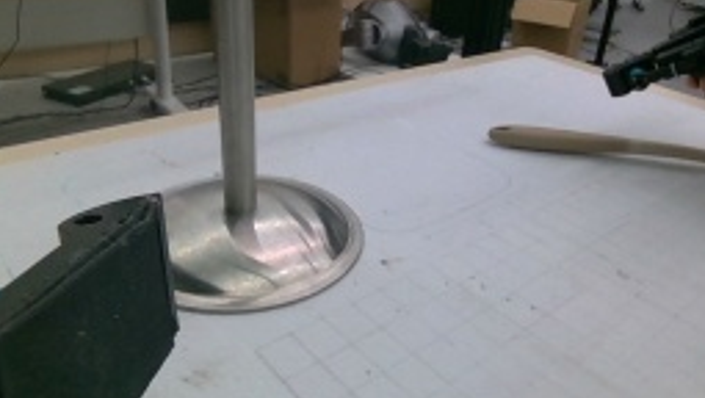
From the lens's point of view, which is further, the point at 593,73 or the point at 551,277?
the point at 593,73

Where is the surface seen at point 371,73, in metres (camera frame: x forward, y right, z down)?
(2.475, 0.084, -0.522)

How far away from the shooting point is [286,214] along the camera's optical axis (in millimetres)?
381

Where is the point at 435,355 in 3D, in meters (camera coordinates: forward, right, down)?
(0.290, 0.041, 0.076)

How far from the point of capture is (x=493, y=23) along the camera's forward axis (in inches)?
80.45

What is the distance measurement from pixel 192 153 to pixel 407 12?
2307 mm

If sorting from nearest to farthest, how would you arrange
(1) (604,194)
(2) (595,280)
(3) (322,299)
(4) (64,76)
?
(3) (322,299) < (2) (595,280) < (1) (604,194) < (4) (64,76)

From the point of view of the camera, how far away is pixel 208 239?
1.166ft

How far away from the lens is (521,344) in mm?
299

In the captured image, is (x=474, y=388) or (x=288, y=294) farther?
(x=288, y=294)

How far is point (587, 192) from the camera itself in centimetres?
45.0

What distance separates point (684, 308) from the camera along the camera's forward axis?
1.086 feet

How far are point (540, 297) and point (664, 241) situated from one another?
0.409ft

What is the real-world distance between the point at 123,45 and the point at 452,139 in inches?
88.17

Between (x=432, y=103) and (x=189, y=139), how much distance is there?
0.794 ft

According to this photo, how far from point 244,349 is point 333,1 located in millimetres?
2115

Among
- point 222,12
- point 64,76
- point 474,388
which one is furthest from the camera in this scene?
point 64,76

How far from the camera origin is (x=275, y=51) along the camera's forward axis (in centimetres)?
223.7

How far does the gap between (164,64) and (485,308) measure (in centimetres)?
194.0

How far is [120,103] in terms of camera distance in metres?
2.180

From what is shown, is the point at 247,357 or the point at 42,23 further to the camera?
the point at 42,23

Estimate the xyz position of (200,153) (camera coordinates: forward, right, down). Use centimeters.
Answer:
(47.3, -11.7, -3.6)

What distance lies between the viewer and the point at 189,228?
0.363m
